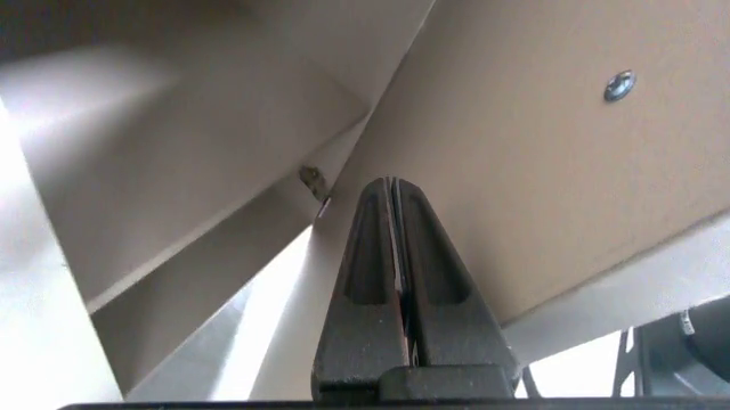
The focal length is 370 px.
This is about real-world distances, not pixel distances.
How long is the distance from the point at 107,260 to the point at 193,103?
0.638 ft

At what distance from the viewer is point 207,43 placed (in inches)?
17.83

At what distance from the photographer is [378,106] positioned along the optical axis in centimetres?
48.5

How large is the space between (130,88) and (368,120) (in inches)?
10.88

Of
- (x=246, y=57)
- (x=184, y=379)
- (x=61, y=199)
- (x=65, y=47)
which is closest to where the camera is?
(x=61, y=199)

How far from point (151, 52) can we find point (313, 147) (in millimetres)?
207

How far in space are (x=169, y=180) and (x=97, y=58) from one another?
17.2 centimetres

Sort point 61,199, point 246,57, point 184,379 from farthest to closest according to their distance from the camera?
point 184,379 → point 246,57 → point 61,199

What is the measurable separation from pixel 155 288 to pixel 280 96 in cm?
33.8

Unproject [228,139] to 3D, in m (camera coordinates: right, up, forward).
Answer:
(-0.139, 0.073, 0.375)

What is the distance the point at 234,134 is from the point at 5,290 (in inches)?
10.58

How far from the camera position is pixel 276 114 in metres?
0.425

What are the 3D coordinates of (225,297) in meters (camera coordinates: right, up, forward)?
(-0.222, -0.138, 0.583)

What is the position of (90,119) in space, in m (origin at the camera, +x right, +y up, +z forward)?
(-0.245, 0.082, 0.325)

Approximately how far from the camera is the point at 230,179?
347 mm

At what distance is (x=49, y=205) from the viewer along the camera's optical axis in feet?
0.871

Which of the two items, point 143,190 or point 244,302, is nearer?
point 143,190

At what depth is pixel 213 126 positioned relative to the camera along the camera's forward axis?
37.7 cm

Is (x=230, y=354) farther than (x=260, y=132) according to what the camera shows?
Yes

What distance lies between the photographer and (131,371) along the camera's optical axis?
479 millimetres

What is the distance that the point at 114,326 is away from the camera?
0.491 meters

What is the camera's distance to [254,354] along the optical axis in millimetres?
670

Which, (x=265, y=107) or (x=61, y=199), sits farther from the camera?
(x=265, y=107)
